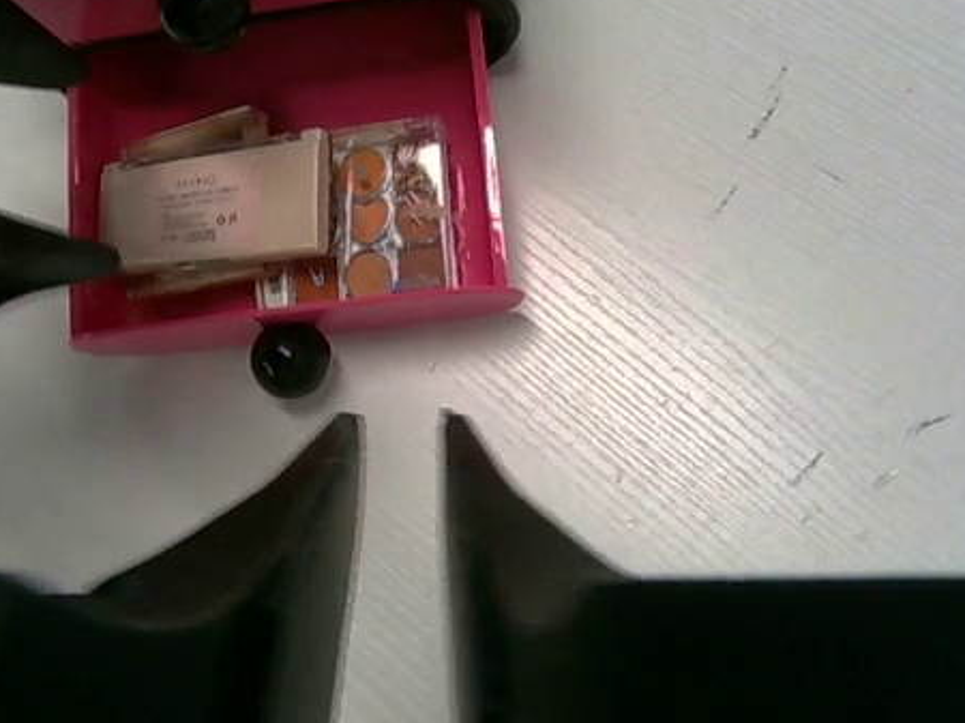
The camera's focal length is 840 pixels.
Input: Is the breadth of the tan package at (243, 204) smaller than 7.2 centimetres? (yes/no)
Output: yes
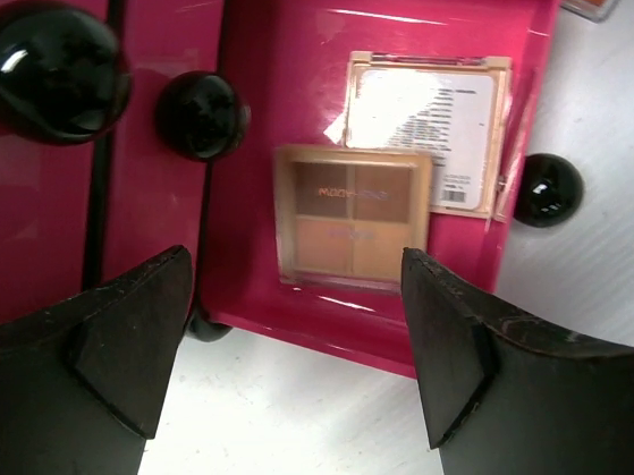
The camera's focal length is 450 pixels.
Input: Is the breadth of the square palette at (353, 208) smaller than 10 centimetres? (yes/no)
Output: yes
